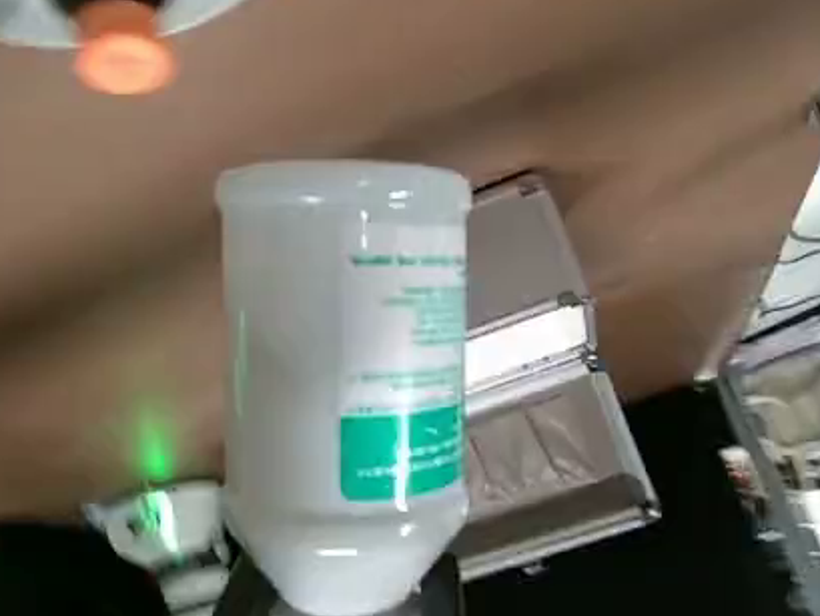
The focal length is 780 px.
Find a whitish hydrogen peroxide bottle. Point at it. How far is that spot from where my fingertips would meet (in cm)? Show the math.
Where the fingertips would meet: pixel (351, 590), depth ≈ 15.6 cm
Whitish hydrogen peroxide bottle: pixel (345, 498), depth ≈ 12.2 cm
Ahead = object depth − fingertip depth = 12.2 − 15.6 = -3.4 cm
Right of the fingertips ≈ 0.1 cm
Down from the fingertips ≈ -2.5 cm
Distance = √(ahead² + right² + down²) = √((-3.4)² + 0.1² + (-2.5)²) = 4.2 cm
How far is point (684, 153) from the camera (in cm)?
66.5
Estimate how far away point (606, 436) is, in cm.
73.5
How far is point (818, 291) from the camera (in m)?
1.269
